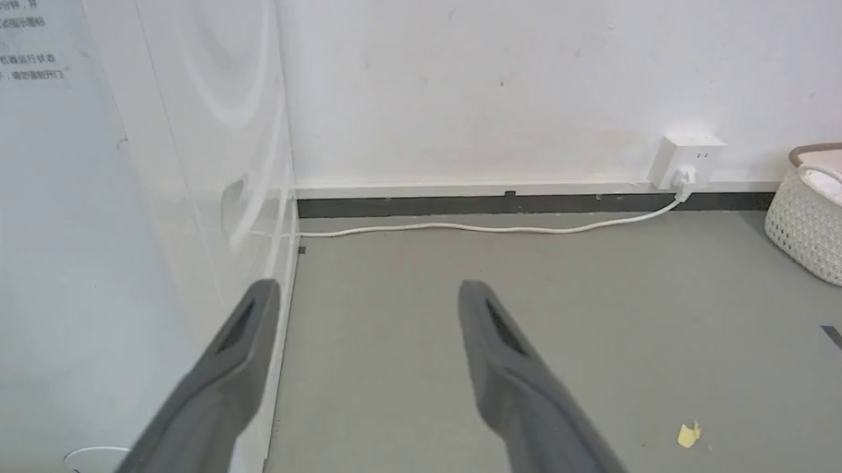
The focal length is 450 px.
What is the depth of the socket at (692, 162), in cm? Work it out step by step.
Actual size ~ 10.7 cm
Edges: (652, 162), (716, 162)
Size in the image = 716 - 652 = 64 px
Depth = focal length * actual size / size in the image = 450 * 10.7 / 64 = 75.2 cm
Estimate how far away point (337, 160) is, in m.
0.797
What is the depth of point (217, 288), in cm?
33.9
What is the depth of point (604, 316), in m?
0.673
